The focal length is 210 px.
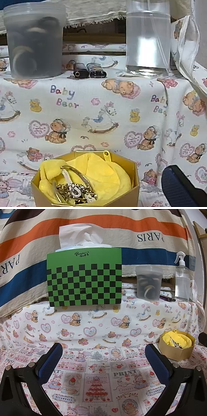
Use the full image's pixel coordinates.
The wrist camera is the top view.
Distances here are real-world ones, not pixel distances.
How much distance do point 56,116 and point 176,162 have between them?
0.200 meters

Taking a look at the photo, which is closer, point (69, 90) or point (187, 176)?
point (69, 90)

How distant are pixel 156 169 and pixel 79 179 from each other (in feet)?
0.422

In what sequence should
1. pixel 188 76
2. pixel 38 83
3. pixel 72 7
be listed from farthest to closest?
pixel 72 7, pixel 188 76, pixel 38 83

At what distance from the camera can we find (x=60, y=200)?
19.4 cm

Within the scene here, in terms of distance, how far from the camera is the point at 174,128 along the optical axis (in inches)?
10.50

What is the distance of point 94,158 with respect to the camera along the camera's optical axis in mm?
274

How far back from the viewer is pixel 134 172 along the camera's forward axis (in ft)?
0.793

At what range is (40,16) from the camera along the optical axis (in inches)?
9.50

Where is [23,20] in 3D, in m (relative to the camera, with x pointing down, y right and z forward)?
(-0.111, -0.102, 0.238)

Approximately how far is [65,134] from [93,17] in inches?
7.35

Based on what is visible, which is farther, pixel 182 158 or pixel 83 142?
pixel 182 158

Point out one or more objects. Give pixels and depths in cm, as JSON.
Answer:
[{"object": "tangled metal jewelry", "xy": [76, 190], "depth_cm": 22.2}]

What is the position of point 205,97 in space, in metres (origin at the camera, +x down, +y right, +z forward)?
(-0.010, 0.151, 0.275)

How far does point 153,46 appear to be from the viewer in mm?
299

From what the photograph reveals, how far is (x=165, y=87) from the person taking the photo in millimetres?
266

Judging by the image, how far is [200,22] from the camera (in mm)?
339
